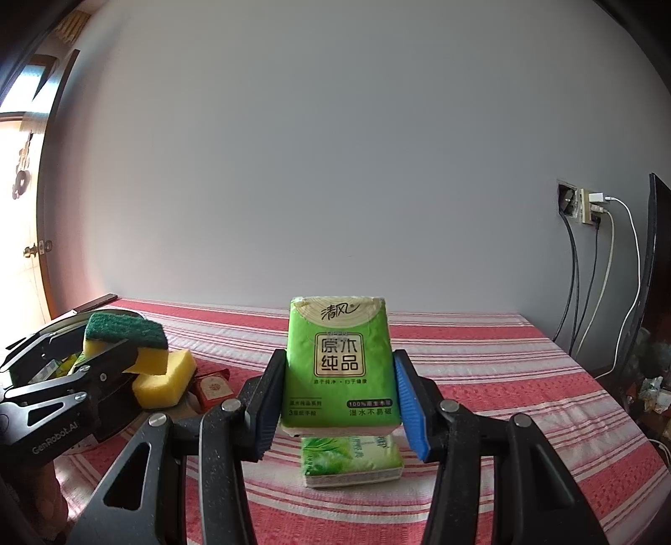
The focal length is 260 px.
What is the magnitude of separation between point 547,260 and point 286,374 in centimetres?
53.4

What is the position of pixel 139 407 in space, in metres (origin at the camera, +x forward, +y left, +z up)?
(0.161, 0.181, -0.109)

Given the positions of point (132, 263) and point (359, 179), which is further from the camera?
point (132, 263)

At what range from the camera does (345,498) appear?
12.8cm

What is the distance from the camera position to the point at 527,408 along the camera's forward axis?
0.184 m

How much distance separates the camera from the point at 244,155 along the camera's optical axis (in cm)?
41.2

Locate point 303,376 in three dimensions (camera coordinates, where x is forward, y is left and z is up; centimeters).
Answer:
(10.2, 1.4, -3.7)

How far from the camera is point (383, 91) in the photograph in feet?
1.130

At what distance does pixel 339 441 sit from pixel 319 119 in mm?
458

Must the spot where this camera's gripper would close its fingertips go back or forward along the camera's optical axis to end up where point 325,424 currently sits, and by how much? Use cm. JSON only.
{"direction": "back", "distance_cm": 3.9}

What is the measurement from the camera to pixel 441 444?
0.200ft

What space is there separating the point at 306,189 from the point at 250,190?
10.9 centimetres

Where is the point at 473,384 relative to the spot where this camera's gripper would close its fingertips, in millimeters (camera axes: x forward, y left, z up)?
(111, -148, -70)

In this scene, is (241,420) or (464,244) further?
(464,244)

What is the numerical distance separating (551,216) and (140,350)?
632 millimetres

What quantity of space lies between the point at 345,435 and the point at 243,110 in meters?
0.530

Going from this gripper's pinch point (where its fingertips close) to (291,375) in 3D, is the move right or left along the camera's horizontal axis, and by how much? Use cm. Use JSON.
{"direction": "left", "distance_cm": 2.1}

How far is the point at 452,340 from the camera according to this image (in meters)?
0.340

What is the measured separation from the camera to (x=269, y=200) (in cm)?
43.3

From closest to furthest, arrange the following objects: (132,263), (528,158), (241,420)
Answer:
(241,420) < (528,158) < (132,263)

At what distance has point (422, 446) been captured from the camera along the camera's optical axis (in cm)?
6.5

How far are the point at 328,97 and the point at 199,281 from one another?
45.6 centimetres

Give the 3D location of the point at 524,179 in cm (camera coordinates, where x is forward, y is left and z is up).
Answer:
(35.5, -35.0, 20.4)

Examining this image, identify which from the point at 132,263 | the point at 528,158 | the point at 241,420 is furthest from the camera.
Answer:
the point at 132,263

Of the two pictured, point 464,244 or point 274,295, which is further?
point 274,295

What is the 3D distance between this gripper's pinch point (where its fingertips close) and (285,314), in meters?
0.337

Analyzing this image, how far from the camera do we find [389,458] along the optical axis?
0.133 metres
